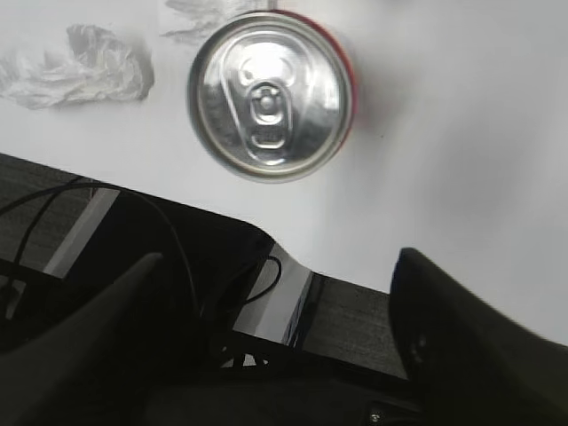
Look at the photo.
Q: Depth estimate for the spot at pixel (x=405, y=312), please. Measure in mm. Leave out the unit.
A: 110
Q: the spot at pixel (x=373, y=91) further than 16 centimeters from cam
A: yes
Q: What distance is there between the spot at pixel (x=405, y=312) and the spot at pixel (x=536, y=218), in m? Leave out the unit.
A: 0.196
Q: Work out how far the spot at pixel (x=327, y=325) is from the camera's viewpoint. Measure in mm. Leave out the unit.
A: 1356
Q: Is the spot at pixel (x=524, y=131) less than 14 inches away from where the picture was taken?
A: yes
